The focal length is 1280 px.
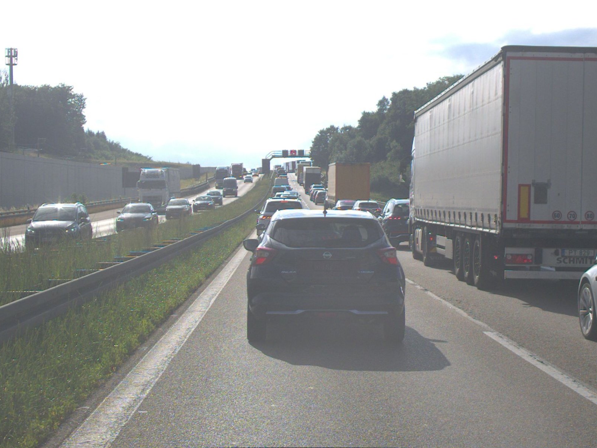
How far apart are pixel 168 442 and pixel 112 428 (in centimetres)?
63

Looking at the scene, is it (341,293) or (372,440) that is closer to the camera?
(372,440)

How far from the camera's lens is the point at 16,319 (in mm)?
9784

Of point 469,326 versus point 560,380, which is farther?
point 469,326

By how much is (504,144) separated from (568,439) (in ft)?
42.7

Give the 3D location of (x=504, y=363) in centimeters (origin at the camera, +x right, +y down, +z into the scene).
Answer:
(201, 136, 1249)

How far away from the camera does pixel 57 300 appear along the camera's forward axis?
11.4 meters

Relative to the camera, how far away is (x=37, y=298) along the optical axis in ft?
37.2

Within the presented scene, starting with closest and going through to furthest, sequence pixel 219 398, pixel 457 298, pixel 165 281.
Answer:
1. pixel 219 398
2. pixel 165 281
3. pixel 457 298

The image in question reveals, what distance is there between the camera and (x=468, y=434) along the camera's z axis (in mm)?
8601

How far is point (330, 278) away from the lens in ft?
44.1

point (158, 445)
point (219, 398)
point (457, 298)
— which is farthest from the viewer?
point (457, 298)

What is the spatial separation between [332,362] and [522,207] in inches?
342

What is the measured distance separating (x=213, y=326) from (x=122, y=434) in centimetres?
728

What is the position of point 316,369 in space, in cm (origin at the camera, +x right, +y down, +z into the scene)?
(17, 136, 1207)

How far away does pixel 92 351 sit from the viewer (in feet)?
37.2

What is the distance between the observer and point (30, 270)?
12.3 meters

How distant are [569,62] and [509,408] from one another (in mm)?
11412

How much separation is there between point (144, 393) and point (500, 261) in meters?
13.0

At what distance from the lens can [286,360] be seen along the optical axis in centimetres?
1261

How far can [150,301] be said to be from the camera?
16102mm

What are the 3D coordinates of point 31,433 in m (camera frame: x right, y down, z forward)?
(-1.70, 1.33, 8.15)

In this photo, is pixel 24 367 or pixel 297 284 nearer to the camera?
pixel 24 367
